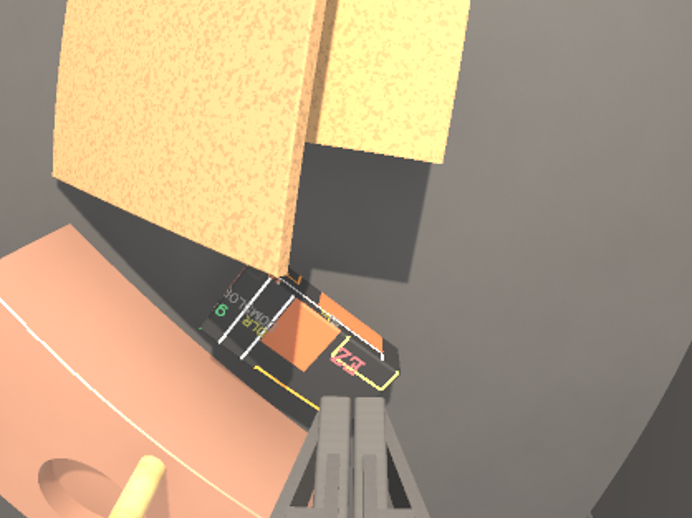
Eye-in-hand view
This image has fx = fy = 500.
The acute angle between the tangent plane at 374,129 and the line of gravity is 90°.
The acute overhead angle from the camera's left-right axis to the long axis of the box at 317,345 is 39°.
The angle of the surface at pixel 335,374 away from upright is 90°.
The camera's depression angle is 72°.
